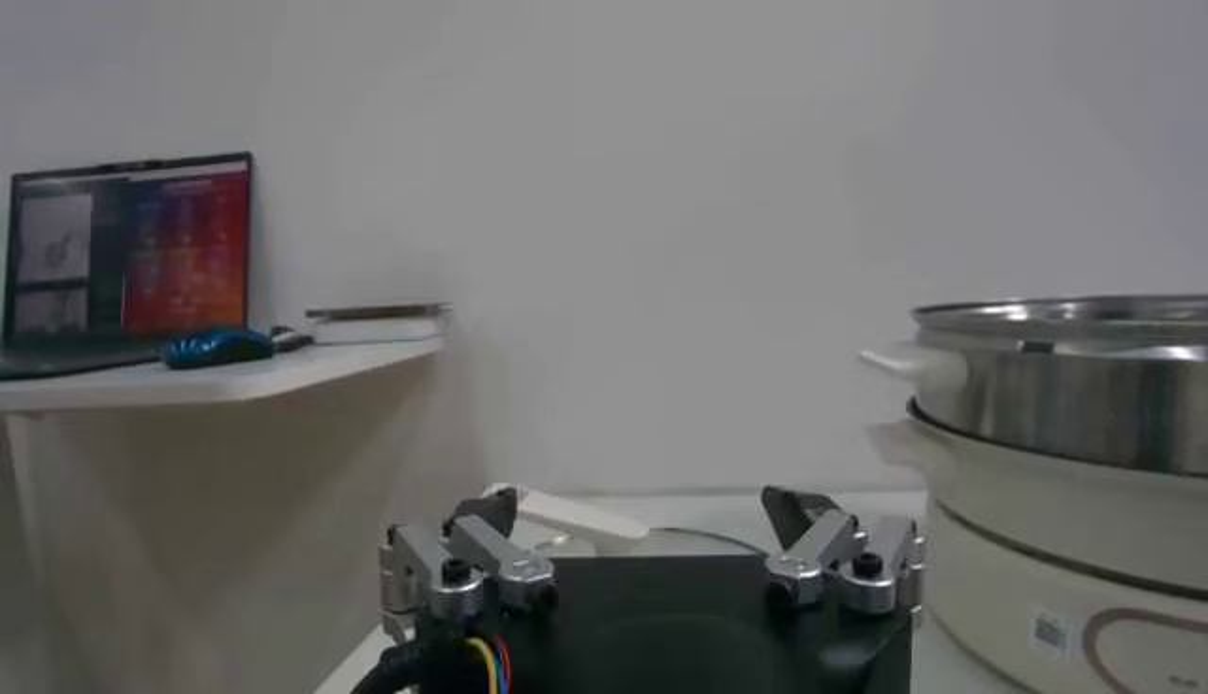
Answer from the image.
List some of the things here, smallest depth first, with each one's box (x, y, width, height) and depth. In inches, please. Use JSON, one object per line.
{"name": "stainless steel steamer pot", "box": [861, 296, 347, 181], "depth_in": 11.5}
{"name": "white electric cooker", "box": [863, 296, 345, 398], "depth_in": 12.3}
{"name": "blue computer mouse", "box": [162, 328, 114, 42], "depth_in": 19.9}
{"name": "laptop", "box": [0, 153, 253, 226], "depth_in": 29.1}

